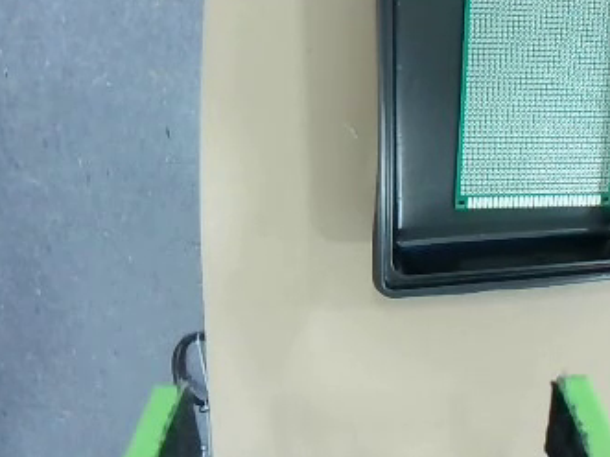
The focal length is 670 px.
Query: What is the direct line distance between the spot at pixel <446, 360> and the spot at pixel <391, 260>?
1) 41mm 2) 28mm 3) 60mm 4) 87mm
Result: 4)
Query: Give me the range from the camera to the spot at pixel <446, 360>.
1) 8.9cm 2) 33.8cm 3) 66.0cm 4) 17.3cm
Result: 2)
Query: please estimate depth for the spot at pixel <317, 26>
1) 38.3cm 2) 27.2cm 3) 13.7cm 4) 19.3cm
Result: 2)
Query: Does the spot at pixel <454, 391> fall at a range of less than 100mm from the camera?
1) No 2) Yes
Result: 1)
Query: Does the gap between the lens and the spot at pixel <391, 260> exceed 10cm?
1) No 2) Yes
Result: 2)
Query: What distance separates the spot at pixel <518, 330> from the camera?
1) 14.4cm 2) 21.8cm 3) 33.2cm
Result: 3)
